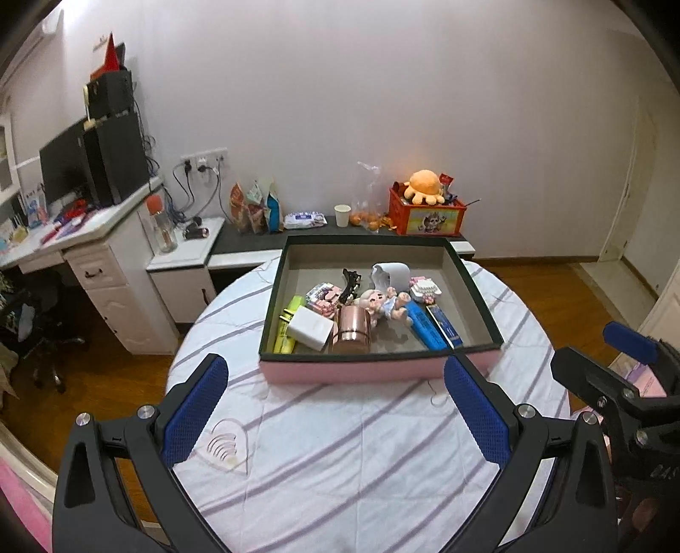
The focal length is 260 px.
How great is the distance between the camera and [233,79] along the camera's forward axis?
2.693 feet

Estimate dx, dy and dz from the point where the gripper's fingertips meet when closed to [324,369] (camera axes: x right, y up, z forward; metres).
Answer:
(-0.010, -0.061, 0.139)

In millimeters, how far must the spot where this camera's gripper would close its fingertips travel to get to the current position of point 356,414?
172

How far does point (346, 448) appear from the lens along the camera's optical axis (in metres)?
0.227

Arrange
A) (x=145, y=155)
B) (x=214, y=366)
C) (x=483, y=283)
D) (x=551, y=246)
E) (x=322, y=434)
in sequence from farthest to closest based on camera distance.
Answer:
1. (x=551, y=246)
2. (x=145, y=155)
3. (x=483, y=283)
4. (x=322, y=434)
5. (x=214, y=366)

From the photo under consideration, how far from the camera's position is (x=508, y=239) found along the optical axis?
1511 mm

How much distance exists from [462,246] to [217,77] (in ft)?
4.450

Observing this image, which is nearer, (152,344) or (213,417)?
(213,417)

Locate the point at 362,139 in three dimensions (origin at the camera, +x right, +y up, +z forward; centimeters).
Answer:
(13.3, 64.0, 107.0)

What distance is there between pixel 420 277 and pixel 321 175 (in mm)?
927

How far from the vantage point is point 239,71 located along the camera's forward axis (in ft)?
2.628

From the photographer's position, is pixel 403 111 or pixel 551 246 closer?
pixel 403 111

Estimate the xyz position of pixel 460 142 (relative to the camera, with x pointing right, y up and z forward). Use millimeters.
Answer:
(645, 702, 1088)

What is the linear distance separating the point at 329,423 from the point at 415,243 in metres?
0.324

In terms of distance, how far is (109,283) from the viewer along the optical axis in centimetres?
76.0

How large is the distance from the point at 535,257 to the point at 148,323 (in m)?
2.566

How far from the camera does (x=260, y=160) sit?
1085 mm

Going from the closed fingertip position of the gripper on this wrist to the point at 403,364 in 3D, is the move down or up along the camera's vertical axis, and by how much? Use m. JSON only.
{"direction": "down", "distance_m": 0.057}

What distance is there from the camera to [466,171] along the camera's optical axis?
46.97 inches

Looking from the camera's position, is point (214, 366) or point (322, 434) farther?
point (322, 434)

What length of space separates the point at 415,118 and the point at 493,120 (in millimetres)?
474

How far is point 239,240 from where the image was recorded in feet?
3.699

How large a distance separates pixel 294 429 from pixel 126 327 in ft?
3.770

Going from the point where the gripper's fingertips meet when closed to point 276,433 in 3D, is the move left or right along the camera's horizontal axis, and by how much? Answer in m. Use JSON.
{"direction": "left", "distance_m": 0.060}

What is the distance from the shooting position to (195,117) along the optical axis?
2.956 ft

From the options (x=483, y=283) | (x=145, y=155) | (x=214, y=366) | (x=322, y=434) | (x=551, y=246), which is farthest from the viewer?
(x=551, y=246)

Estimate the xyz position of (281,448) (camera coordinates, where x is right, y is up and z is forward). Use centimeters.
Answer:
(-5.4, -17.3, 22.4)
